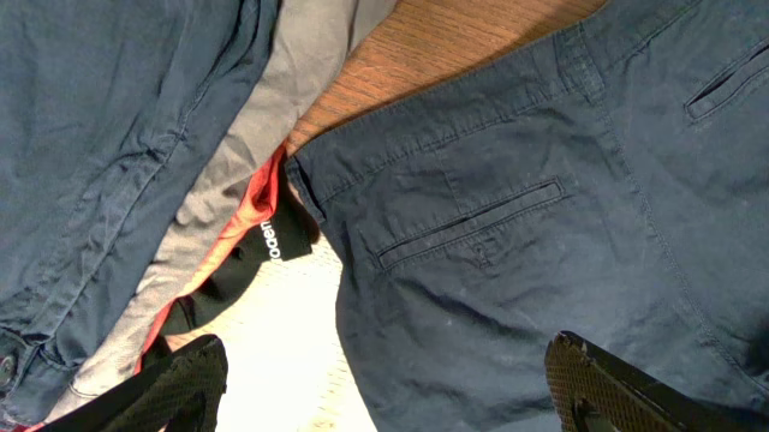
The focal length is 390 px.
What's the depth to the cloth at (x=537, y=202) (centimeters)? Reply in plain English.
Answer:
The camera sees the cloth at (x=537, y=202) at a depth of 28.9 cm.
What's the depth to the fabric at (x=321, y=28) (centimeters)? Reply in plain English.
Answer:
The camera sees the fabric at (x=321, y=28) at a depth of 22.8 cm.
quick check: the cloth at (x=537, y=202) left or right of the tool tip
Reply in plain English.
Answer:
Relative to the gripper, the cloth at (x=537, y=202) is on the right.
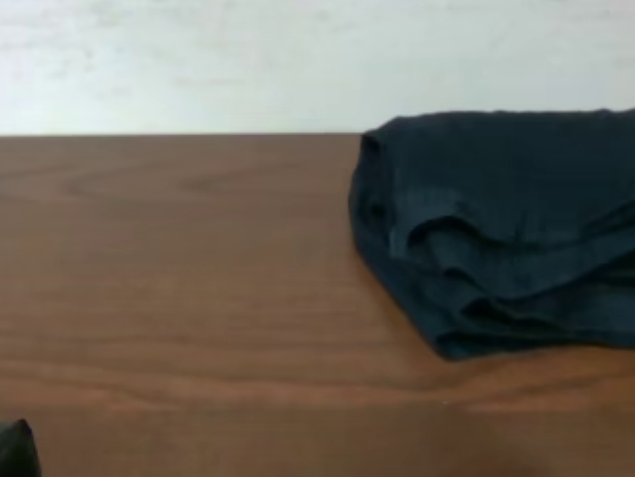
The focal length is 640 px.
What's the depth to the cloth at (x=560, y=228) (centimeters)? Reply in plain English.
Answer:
The camera sees the cloth at a depth of 39.6 cm.
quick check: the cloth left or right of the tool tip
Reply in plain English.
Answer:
Relative to the gripper, the cloth is on the right.
